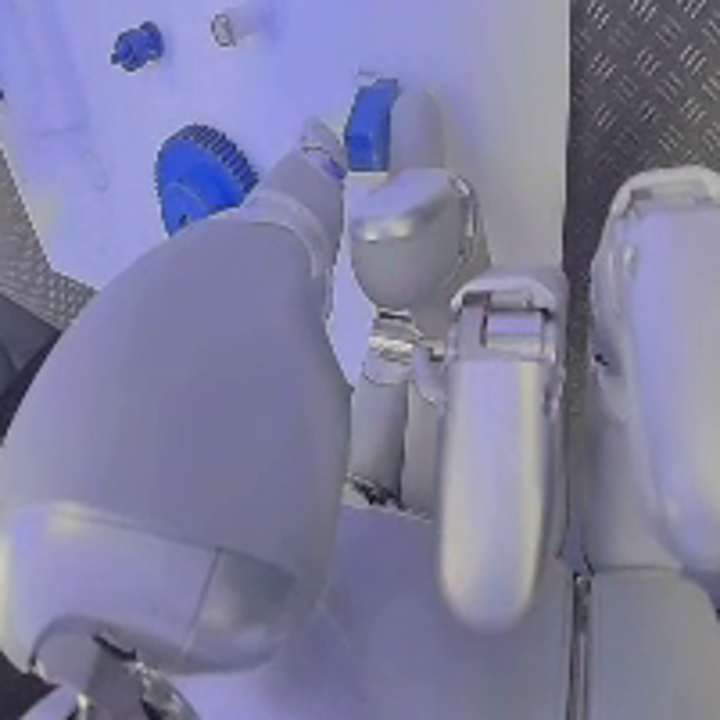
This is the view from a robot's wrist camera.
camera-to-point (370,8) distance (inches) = 5
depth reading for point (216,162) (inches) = 7
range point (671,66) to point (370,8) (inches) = 3
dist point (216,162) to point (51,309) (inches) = 13
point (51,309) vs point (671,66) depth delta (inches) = 12
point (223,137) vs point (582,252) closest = point (582,252)
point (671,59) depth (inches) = 4
